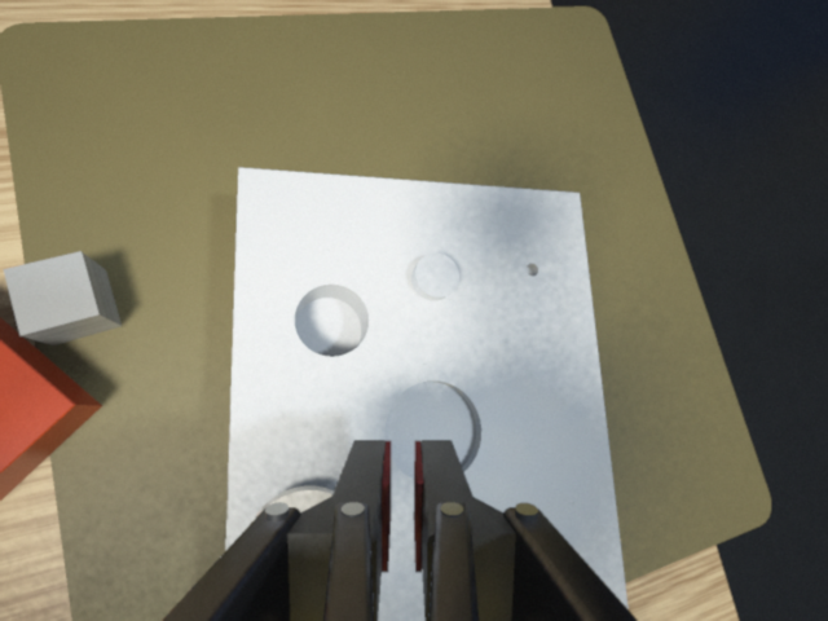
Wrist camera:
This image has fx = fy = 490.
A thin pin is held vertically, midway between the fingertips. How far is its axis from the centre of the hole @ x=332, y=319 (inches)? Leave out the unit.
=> 2.3
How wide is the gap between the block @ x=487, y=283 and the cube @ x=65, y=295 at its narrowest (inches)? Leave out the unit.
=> 2.2
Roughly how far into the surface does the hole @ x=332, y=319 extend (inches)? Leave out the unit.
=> 1.0
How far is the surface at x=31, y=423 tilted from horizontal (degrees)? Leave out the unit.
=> 0
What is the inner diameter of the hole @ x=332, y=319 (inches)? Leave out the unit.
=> 1.2
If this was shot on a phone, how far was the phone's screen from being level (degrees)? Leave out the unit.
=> 18
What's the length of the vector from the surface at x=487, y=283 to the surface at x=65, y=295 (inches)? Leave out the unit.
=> 7.1
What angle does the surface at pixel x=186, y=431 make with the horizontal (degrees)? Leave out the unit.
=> 0
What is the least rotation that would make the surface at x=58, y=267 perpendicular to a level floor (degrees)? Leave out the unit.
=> 90
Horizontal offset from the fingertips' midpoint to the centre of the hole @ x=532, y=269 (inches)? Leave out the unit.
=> 4.5
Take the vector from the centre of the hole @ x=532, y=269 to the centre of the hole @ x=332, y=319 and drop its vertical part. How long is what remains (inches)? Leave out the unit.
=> 3.8
